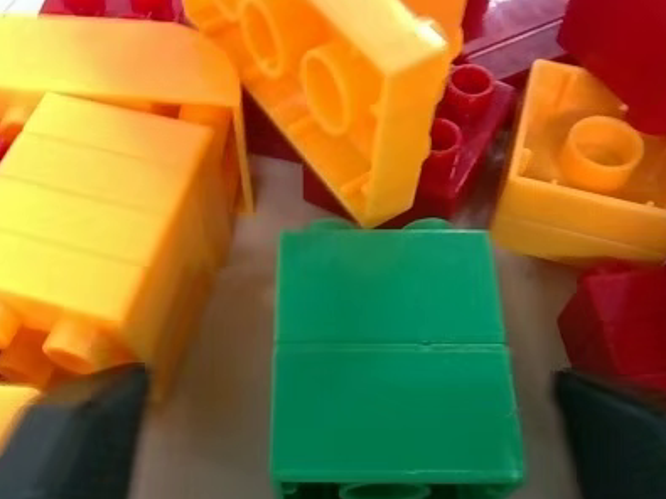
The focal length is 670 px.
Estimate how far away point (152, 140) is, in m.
0.11
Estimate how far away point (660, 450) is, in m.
0.07
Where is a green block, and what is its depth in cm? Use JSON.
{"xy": [395, 435], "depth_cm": 8.6}
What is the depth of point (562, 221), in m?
0.12
